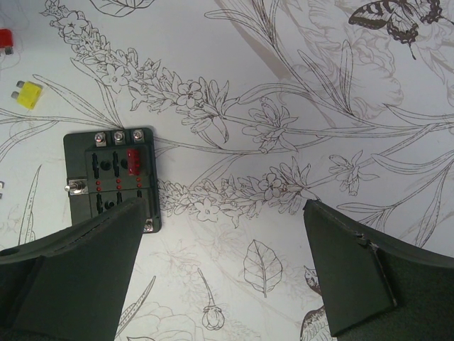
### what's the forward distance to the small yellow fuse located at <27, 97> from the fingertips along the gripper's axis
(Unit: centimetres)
10.5 cm

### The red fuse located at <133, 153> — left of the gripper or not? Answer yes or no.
Yes

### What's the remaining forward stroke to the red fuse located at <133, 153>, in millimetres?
59 mm

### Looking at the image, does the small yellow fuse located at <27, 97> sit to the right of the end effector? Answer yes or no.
No

